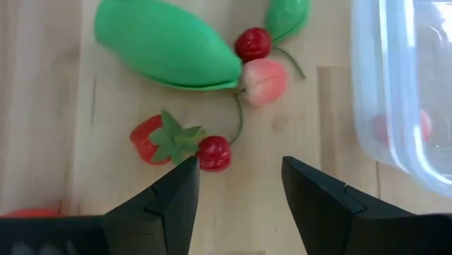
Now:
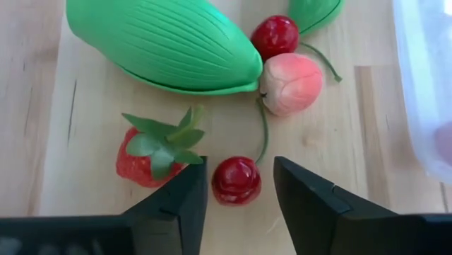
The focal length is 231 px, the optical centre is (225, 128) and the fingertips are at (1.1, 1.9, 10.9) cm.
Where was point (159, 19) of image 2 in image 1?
[165, 35]
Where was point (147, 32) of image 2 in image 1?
[156, 44]
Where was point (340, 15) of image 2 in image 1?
[305, 27]
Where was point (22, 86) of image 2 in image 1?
[53, 81]
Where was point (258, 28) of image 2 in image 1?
[239, 38]
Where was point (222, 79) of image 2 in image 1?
[211, 79]
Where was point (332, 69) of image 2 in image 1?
[299, 69]
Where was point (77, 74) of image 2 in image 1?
[96, 73]
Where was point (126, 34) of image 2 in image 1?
[140, 45]
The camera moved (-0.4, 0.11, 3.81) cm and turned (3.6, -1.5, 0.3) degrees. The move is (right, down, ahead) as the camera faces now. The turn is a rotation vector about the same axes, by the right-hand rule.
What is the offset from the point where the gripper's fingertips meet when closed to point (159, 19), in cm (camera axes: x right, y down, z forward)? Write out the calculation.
Match in image 1: (165, 35)
Lens distortion: small
With the camera's turn undone = (165, 35) rotated by (-3.6, 1.5, -0.3) degrees = (172, 52)
Parallax in y = 52 - 19 = 33 px
Pixels from centre = 52 - 128 = -76 px
Depth = (focal length * move down - pixels from centre * move ahead) / parallax = (231 * 0.11 - (-76) * 3.81) / 33 = (25.41 - (-289.56)) / 33 = 314.97 / 33 = 9.5 cm
Right of the camera = (x - centre x) * depth / focal length = (159 - 225) * 9.5 / 231 = -2.7 cm
Down from the camera = (y - centre y) * depth / focal length = (19 - 128) * 9.5 / 231 = -4.5 cm
Offset = (right, down, depth) - fingertips = (-2.7, -4.5, 9.5) - (1.1, 1.9, 10.9) = (-3.8, -6.4, -1.4) cm
Would closing now pinch that exact spot? no
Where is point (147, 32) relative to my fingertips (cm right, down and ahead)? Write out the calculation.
Match in image 1: (156, 44)
Lens distortion: small
With the camera's turn undone = (156, 44) rotated by (-3.6, 1.5, -0.3) degrees = (163, 61)
Parallax in y = 61 - 32 = 29 px
Pixels from centre = 61 - 128 = -67 px
Depth = (focal length * move down - pixels from centre * move ahead) / parallax = (231 * 0.11 - (-67) * 3.81) / 29 = (25.41 - (-255.27)) / 29 = 280.68 / 29 = 9.7 cm
Right of the camera = (x - centre x) * depth / focal length = (147 - 225) * 9.7 / 231 = -3.3 cm
Down from the camera = (y - centre y) * depth / focal length = (32 - 128) * 9.7 / 231 = -4.0 cm
Offset = (right, down, depth) - fingertips = (-3.3, -4.0, 9.7) - (1.1, 1.9, 10.9) = (-4.4, -5.9, -1.2) cm
Would closing now pinch that exact spot? no
